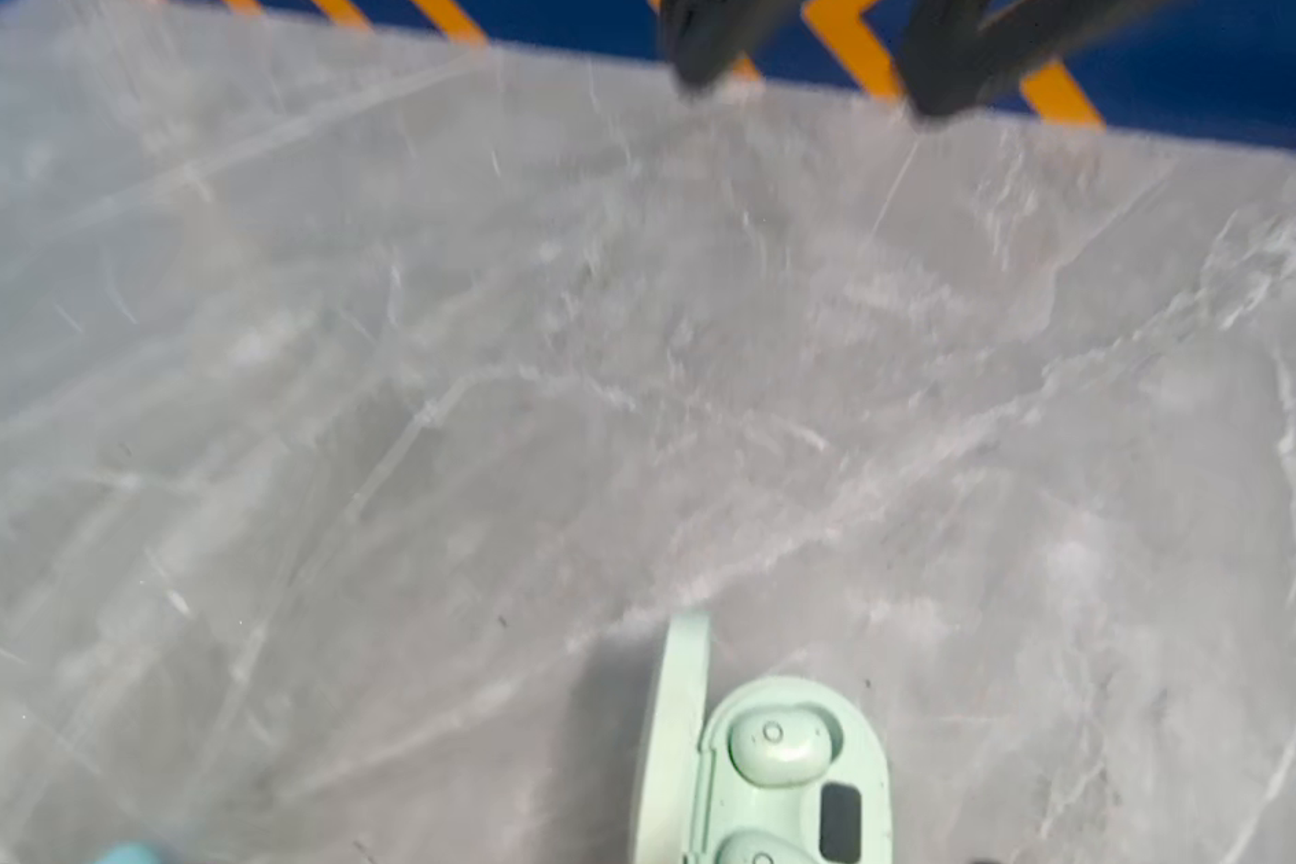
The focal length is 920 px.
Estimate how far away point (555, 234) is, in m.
0.359
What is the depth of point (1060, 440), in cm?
27.3
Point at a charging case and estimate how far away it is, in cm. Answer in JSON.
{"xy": [691, 802], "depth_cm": 18.1}
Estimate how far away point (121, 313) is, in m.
0.350
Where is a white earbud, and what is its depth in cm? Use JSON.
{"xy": [783, 739], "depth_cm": 19.7}
